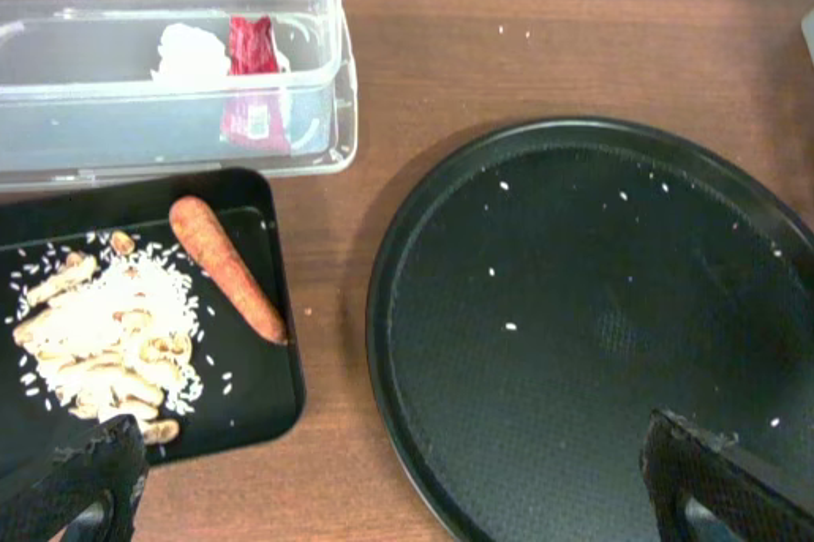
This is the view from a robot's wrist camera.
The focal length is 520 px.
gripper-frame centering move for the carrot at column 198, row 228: 5.3 inches to the left, 2.4 inches down
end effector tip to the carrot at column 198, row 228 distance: 11.4 inches
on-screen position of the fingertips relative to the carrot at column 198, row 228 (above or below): below
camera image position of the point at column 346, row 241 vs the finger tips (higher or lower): higher
